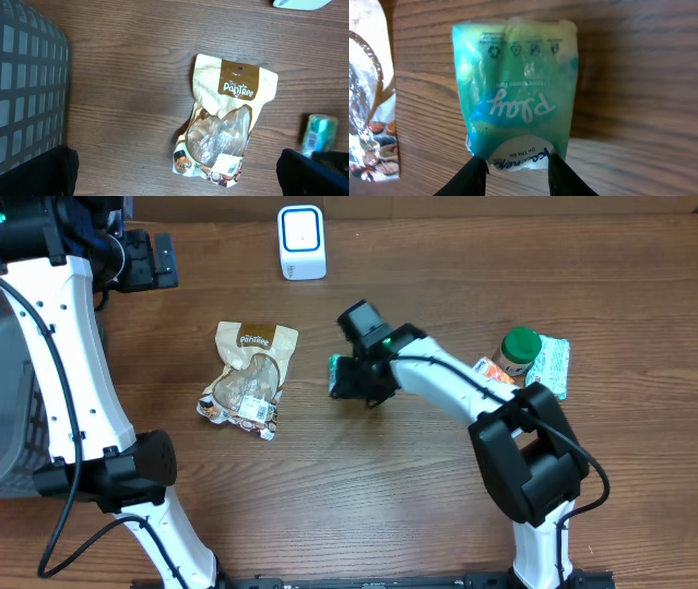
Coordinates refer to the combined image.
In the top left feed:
- Does the packet at x=319, y=134 appear on the right-hand side relative to the gripper? Format: JSON
- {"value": true}
- I need the approach-axis distance from the fingertips to the packet at x=319, y=134. [inches] Round it. Format: JSON
- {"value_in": 9}
